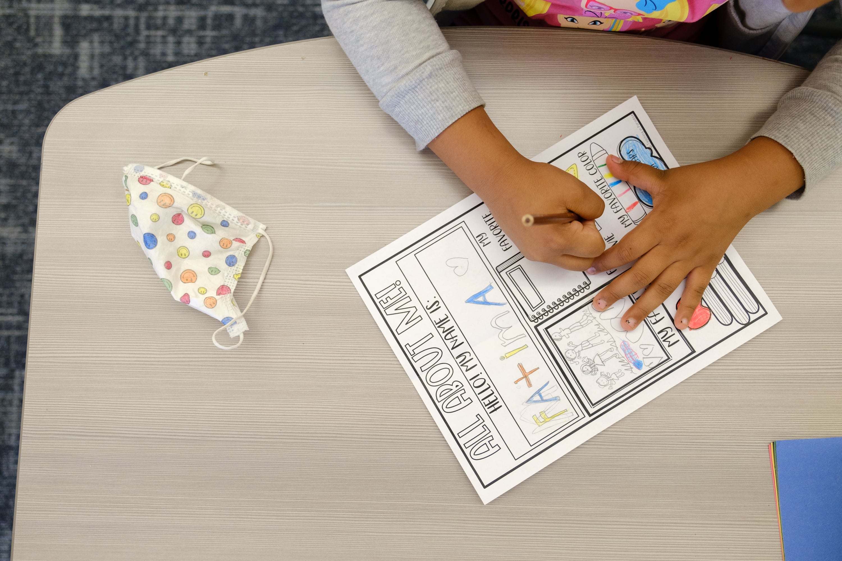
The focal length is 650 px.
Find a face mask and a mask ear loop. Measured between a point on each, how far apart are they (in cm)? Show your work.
Face mask: at (194, 242), depth ~ 53.7 cm
Mask ear loop: at (249, 300), depth ~ 52.6 cm
Offset across the image ~ 6.8 cm
Depth offset = 53.7 - 52.6 = 1.1 cm
Distance = sqrt(offset across the image**2 + depth offset**2) = sqrt(6.8**2 + 1.1**2) = 6.9 cm
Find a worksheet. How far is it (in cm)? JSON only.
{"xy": [543, 319], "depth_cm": 52.2}
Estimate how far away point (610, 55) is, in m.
0.539
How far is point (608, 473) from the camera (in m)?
0.511
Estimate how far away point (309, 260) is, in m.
0.528
